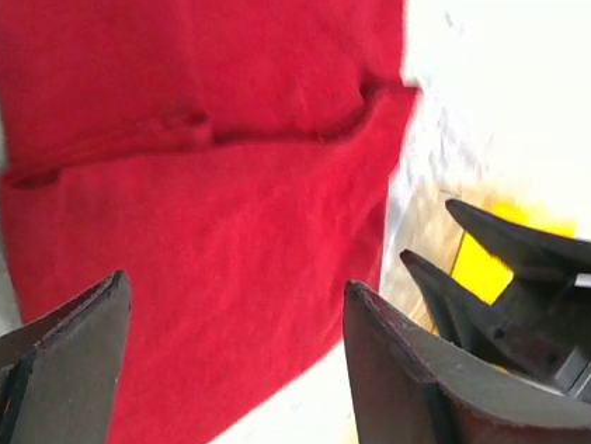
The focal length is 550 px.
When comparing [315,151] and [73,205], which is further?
[315,151]

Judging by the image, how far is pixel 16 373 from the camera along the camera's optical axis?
80 mm

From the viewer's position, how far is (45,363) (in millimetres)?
88

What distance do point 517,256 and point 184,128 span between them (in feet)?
0.802

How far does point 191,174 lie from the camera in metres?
0.266

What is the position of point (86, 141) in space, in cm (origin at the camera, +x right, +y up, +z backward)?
(-8.5, 3.3, -21.9)

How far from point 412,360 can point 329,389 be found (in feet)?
1.356

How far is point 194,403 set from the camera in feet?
1.084

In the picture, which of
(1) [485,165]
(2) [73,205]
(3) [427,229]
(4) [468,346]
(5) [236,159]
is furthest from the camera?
(1) [485,165]

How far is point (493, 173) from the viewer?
0.625 meters

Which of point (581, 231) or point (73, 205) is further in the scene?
point (581, 231)

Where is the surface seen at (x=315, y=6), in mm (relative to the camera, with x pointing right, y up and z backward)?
(10, 116, -298)

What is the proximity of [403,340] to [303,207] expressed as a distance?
0.255 metres

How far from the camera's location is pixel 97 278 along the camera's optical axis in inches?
9.55

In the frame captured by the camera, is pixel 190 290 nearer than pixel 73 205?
No

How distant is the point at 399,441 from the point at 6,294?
194 mm

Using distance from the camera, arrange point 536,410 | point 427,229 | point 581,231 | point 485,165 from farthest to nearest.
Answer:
point 581,231
point 485,165
point 427,229
point 536,410

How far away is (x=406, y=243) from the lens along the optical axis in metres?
0.512

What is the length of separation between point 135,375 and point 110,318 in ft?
0.576

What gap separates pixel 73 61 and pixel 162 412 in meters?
0.202

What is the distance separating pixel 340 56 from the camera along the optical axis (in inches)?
12.93

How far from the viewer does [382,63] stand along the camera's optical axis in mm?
366

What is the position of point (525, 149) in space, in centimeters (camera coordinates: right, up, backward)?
(27.8, 8.8, -68.4)
